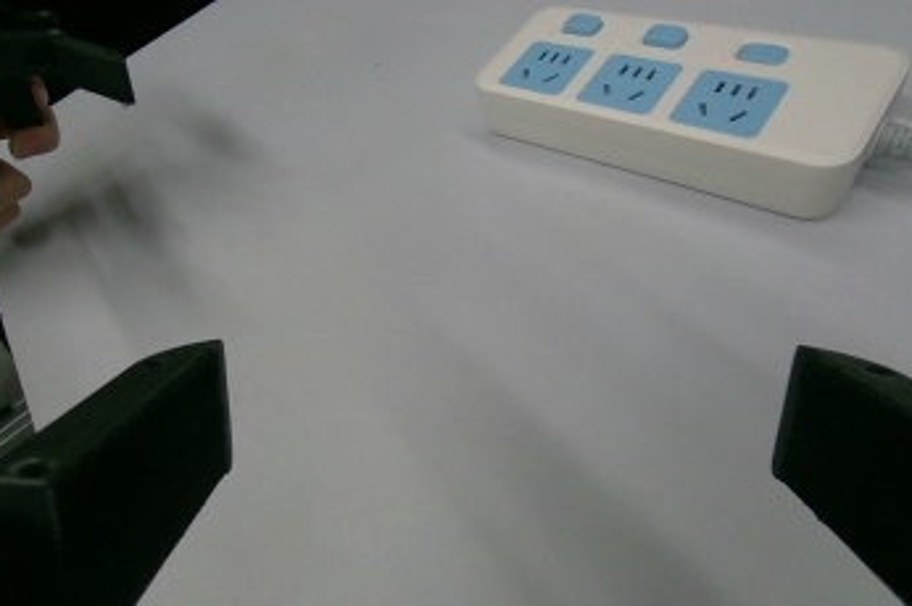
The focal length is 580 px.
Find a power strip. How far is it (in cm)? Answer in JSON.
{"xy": [689, 104], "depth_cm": 22.8}
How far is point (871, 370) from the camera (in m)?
0.08
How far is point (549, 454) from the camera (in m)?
0.20
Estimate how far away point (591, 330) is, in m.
0.22
